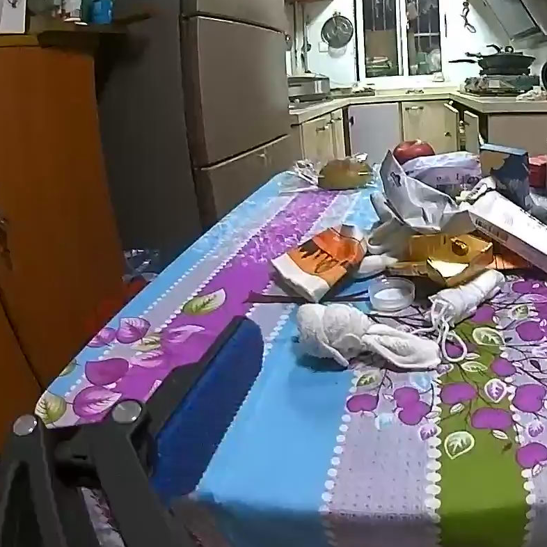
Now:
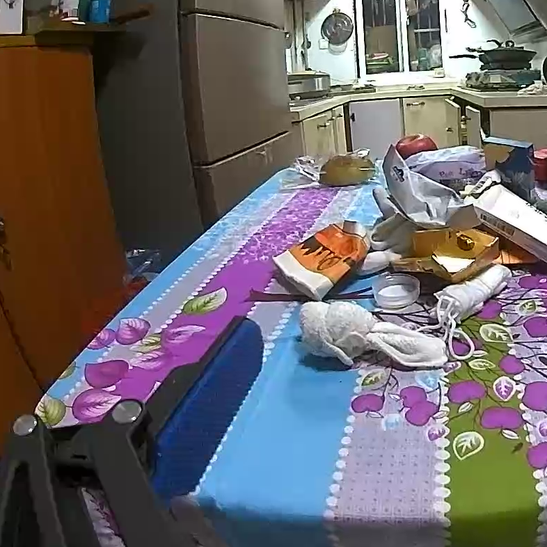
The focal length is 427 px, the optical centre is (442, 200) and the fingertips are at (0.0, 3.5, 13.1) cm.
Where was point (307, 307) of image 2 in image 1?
[305, 309]
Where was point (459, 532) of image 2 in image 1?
[449, 529]
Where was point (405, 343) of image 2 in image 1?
[399, 345]
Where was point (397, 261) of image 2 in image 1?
[393, 265]
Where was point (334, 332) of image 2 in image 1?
[331, 334]
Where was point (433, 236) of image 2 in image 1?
[429, 241]
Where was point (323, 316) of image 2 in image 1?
[321, 318]
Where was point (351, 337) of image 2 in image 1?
[347, 338]
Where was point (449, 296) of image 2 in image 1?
[443, 300]
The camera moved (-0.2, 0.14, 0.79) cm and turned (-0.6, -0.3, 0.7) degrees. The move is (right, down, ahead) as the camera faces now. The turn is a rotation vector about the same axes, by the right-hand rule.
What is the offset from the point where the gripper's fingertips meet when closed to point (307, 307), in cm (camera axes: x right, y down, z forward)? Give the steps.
In image 1: (305, 309)
Lens distortion: small
With the camera's turn undone = (305, 309) rotated by (0.6, 0.3, -0.7) degrees = (309, 306)
Disparity in x = 309 - 307 = 2 px, too small to triangulate
Depth ≈ 28.1 cm
Right of the camera ≈ -9.4 cm
Down from the camera ≈ 7.4 cm
Offset = (right, down, depth) - fingertips = (-9.4, 7.4, 28.1) - (0.0, 3.5, 13.1) = (-9.4, 3.9, 15.0) cm
Between the fingers? no
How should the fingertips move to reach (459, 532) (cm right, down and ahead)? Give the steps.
In image 1: (449, 529)
Lens distortion: too large to triangulate
Depth ≈ 15.7 cm
Right of the camera ≈ 0.8 cm
Down from the camera ≈ 15.8 cm
Offset = (right, down, depth) - fingertips = (0.8, 15.8, 15.7) - (0.0, 3.5, 13.1) = (0.8, 12.3, 2.6) cm
Between the fingers? no
